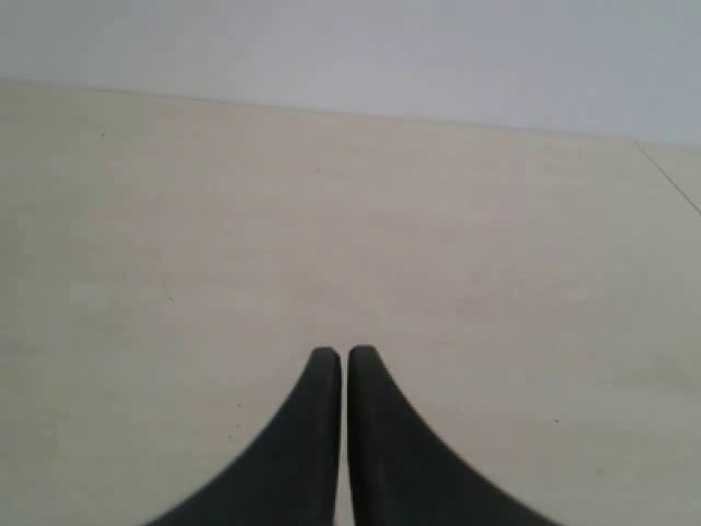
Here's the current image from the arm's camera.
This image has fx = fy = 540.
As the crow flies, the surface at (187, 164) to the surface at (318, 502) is 49.5 cm.
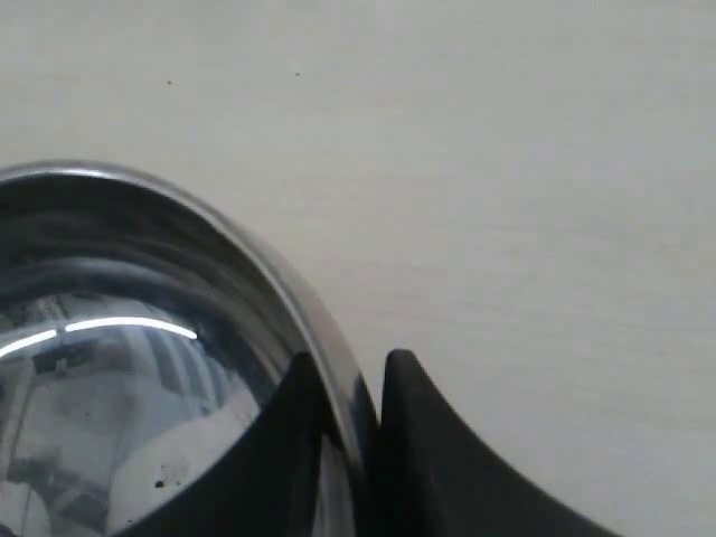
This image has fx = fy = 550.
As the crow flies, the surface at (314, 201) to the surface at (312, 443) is 8.9 cm.
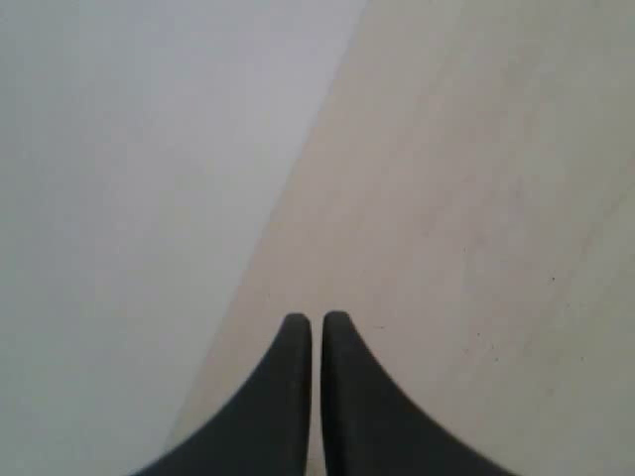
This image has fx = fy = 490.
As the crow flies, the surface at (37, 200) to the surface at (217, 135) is 22.9 cm.
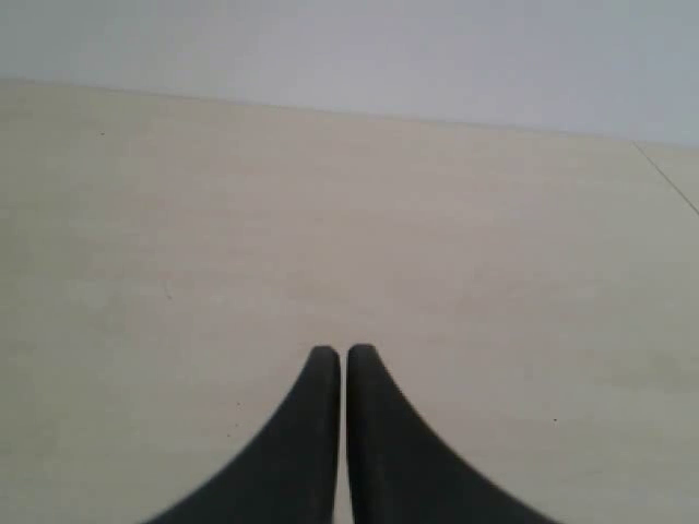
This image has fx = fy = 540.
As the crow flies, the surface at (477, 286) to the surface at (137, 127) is 39.3 cm.
